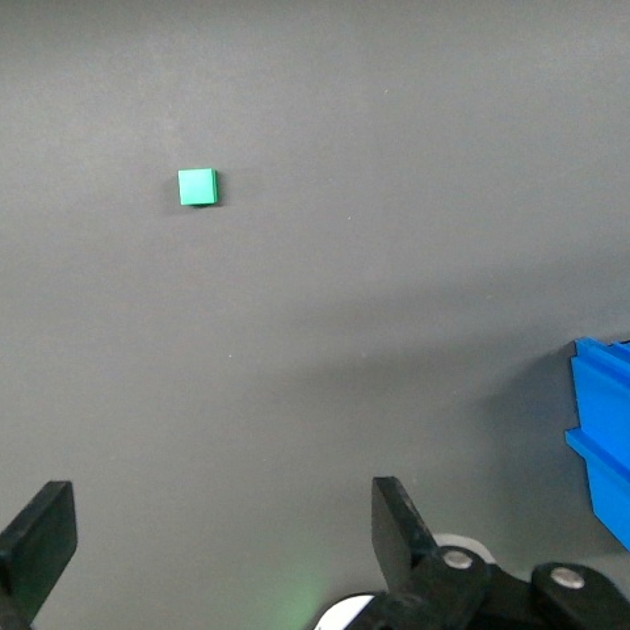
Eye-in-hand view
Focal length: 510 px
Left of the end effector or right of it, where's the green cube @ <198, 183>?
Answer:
I'm going with left.
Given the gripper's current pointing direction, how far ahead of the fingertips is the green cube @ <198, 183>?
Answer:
0.401 m from the fingertips.
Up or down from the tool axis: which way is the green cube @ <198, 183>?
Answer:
The gripper should go up.
